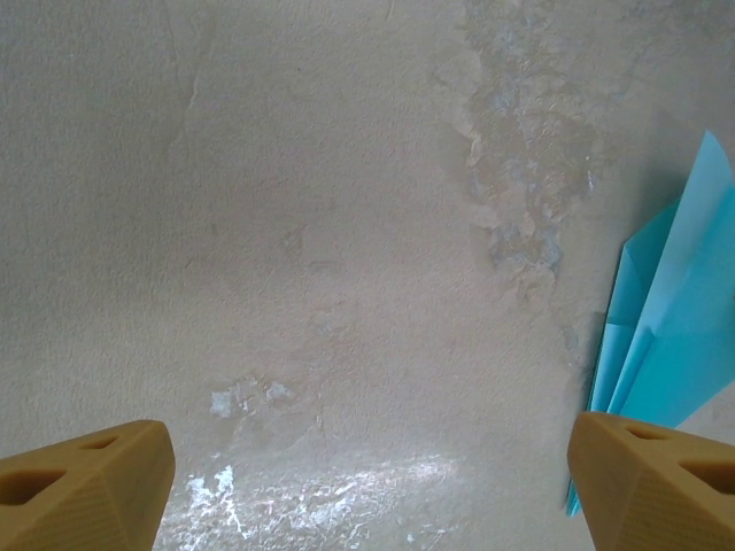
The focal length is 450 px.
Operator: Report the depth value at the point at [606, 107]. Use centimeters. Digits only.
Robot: 22.5
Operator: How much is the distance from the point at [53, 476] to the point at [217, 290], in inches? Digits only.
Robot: 3.5
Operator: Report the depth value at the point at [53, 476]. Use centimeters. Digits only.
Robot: 7.1
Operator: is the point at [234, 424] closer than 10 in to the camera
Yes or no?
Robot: Yes
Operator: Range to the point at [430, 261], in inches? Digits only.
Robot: 7.4
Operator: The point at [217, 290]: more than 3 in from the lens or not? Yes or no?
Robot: Yes
